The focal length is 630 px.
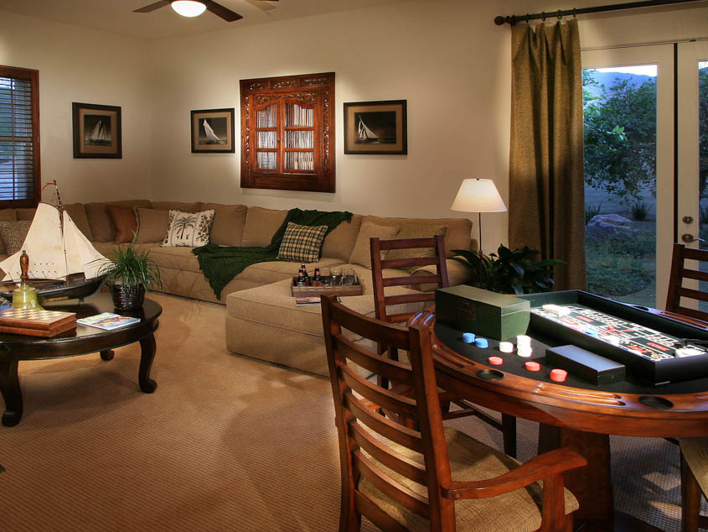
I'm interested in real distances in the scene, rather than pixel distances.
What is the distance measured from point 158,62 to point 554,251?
509 cm

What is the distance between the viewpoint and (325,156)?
237 inches

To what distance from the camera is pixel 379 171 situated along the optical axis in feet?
18.6

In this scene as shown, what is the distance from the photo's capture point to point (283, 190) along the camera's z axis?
6.41 meters

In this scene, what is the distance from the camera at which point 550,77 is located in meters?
4.47

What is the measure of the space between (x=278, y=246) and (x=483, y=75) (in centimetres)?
236

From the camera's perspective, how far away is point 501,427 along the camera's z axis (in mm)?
2737

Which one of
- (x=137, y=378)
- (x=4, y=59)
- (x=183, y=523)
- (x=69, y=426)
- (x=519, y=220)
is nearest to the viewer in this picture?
(x=183, y=523)

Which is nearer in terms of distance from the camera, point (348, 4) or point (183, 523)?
point (183, 523)

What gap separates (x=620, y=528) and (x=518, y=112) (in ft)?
10.7

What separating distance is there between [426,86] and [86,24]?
3.67m

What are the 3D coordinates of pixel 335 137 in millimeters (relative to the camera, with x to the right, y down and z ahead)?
(-168, -1216, 5935)

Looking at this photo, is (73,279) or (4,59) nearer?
(73,279)

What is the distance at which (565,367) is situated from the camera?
173 cm

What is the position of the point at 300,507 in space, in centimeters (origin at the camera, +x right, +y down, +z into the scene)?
(-20, 92, 241)

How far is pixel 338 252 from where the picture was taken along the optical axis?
5.49 metres

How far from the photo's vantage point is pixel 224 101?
6.74 m

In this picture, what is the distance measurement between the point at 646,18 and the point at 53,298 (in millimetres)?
4311

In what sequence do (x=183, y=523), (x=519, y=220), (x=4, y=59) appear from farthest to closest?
(x=4, y=59)
(x=519, y=220)
(x=183, y=523)

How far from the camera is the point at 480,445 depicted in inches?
71.8

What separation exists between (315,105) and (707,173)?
3481 mm

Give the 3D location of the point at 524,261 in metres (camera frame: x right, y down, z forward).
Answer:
(1.13, -0.03, 4.05)
